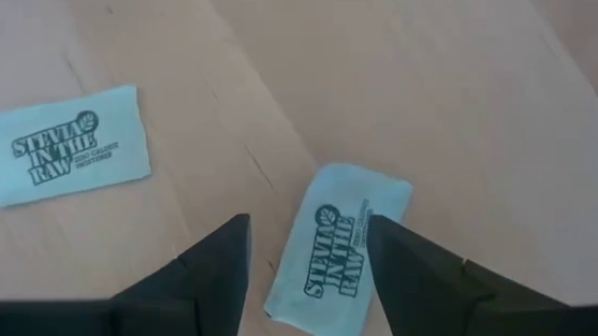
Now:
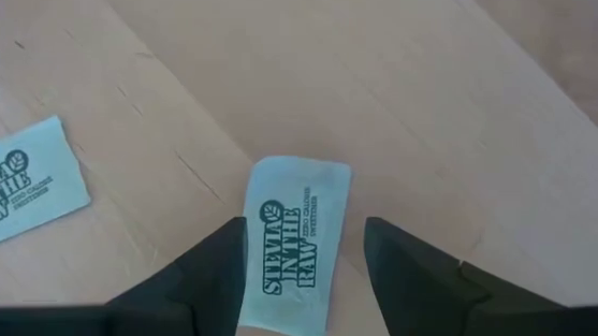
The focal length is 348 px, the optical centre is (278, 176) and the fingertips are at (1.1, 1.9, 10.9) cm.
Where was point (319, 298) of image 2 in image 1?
[357, 308]
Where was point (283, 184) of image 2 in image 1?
[343, 191]
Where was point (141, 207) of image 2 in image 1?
[197, 189]
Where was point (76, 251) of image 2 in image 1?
[128, 220]
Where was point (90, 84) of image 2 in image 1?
[170, 61]
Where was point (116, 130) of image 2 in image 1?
[188, 110]
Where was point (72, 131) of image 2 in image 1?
[145, 104]
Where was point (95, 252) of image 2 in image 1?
[145, 225]
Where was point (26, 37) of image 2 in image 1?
[115, 3]
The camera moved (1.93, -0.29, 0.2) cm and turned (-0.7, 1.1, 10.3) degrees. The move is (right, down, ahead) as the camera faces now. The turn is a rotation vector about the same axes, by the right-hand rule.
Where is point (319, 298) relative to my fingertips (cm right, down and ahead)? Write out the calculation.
Match in image 1: (357, 308)
Lens distortion: small
Corrected for the turn = (357, 308) rotated by (0.7, -1.1, -10.3) degrees = (371, 287)
Disparity in x = 371 - 319 = 52 px
Pixels from centre = 371 - 278 = 93 px
Depth = (focal length * move right - pixels from centre * move ahead) / disparity = (348 * 1.93 - 93 * 0.2) / 52 = (671.64 - 18.6) / 52 = 653.04 / 52 = 12.6 cm
Right of the camera = (x - centre x) * depth / focal length = (319 - 278) * 12.6 / 348 = 1.5 cm
Down from the camera = (y - centre y) * depth / focal length = (298 - 176) * 12.6 / 348 = 4.4 cm
From the fingertips = (right, down, depth) - fingertips = (1.5, 4.4, 12.6) - (1.1, 1.9, 10.9) = (0.4, 2.5, 1.7) cm
Would closing now pinch that exact spot? no
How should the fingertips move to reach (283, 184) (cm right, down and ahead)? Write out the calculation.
Match in image 1: (343, 191)
Lens distortion: small
Corrected for the turn = (343, 191) rotated by (0.7, -1.1, -10.3) degrees = (337, 176)
Disparity in x = 337 - 283 = 54 px
Pixels from centre = 337 - 278 = 59 px
Depth = (focal length * move right - pixels from centre * move ahead) / disparity = (348 * 1.93 - 59 * 0.2) / 54 = (671.64 - 11.8) / 54 = 659.84 / 54 = 12.2 cm
Right of the camera = (x - centre x) * depth / focal length = (283 - 278) * 12.2 / 348 = 0.2 cm
Down from the camera = (y - centre y) * depth / focal length = (184 - 176) * 12.2 / 348 = 0.3 cm
From the fingertips = (right, down, depth) - fingertips = (0.2, 0.3, 12.2) - (1.1, 1.9, 10.9) = (-0.9, -1.6, 1.3) cm
Would closing now pinch that exact spot? no
